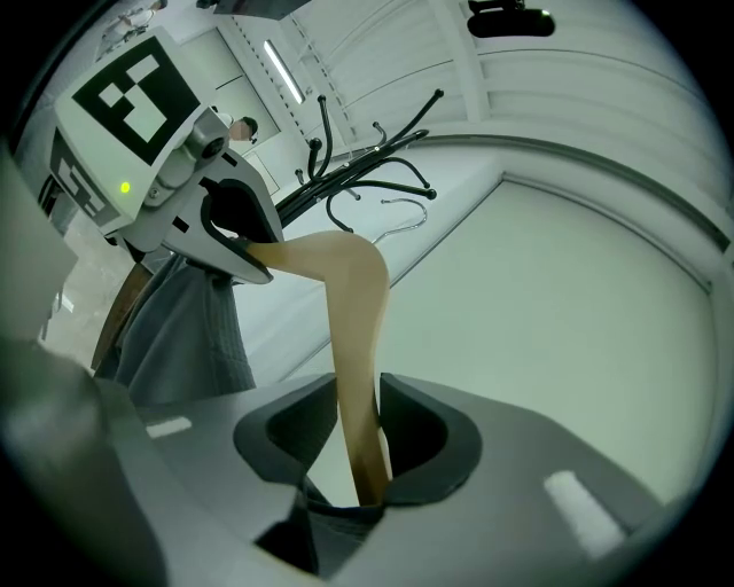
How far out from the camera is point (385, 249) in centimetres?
61.3

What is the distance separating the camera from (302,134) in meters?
2.94

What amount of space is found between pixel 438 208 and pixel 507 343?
22.57 inches

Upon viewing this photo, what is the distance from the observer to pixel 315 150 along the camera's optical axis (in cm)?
24.4

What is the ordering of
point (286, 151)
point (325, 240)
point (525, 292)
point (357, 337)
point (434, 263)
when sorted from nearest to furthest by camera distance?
1. point (357, 337)
2. point (325, 240)
3. point (525, 292)
4. point (434, 263)
5. point (286, 151)

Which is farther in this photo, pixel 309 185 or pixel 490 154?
pixel 490 154

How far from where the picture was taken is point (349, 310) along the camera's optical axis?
11.2 cm

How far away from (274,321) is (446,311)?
598 mm

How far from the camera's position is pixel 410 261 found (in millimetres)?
709

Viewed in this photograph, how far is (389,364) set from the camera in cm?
52.6

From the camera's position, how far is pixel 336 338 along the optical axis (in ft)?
0.35

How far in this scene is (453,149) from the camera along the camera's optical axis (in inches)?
40.88

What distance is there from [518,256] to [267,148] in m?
4.49

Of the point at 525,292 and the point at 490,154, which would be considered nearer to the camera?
the point at 525,292

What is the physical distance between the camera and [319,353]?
62.5 centimetres

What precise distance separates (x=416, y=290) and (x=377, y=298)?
56.8 centimetres

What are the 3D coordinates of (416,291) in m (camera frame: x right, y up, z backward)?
(0.194, -0.009, -0.646)

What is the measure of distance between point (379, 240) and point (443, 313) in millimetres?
342

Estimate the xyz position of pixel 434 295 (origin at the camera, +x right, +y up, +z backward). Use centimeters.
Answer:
(24.9, -2.1, -60.8)

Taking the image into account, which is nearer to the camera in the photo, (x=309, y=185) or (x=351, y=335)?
(x=351, y=335)

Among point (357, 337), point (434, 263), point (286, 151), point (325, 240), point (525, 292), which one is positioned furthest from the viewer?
point (286, 151)

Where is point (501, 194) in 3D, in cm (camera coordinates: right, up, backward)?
(81.1, 56.9, -80.1)
